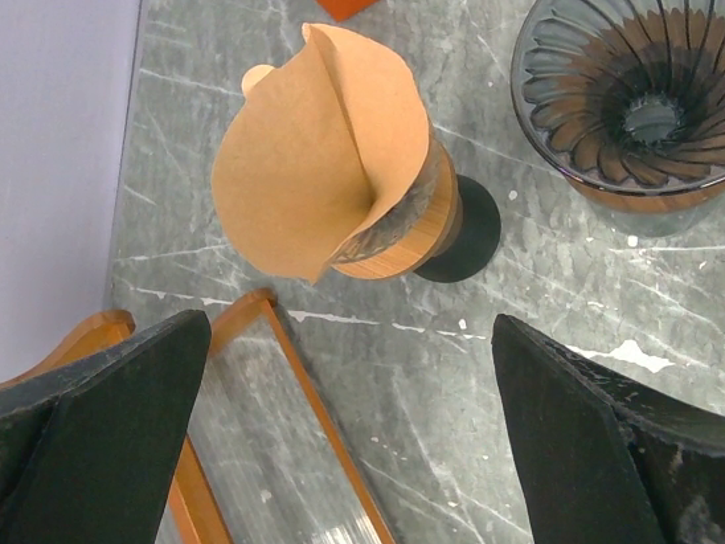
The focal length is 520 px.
If I'm looking through this camera, how far away is pixel column 19, row 138, in inches? Reply in plain English.
=> Pixel column 19, row 138 is at a depth of 22.5 inches.
Is pixel column 232, row 515 farther from the camera than pixel column 658, row 241, or is it the other way around? Reply in plain English.
=> Given pixel column 232, row 515 and pixel column 658, row 241, the farther one from the lens is pixel column 232, row 515.
Give the depth of pixel column 565, row 298 relative to the camera. In inches, please. Reply in plain English.
=> The depth of pixel column 565, row 298 is 15.3 inches.
Work out how far pixel column 191, row 39 is from the camera's viewpoint. In inches, please. Reply in plain English.
=> From the lens, pixel column 191, row 39 is about 23.9 inches away.
What's the distance to pixel column 29, row 192 from the camera position, in inches? Reply in plain English.
=> Pixel column 29, row 192 is at a depth of 23.1 inches.
distance from camera to pixel column 666, row 285, in inches? Reply in plain English.
=> Relative to the camera, pixel column 666, row 285 sits at a depth of 14.1 inches.
